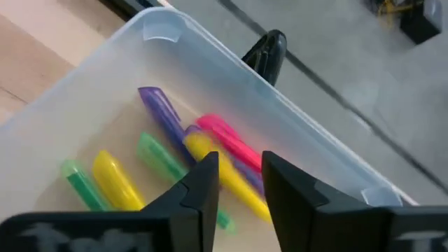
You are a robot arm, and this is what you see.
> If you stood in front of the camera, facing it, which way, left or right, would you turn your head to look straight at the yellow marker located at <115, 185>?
right
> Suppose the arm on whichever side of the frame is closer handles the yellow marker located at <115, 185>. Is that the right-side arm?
no
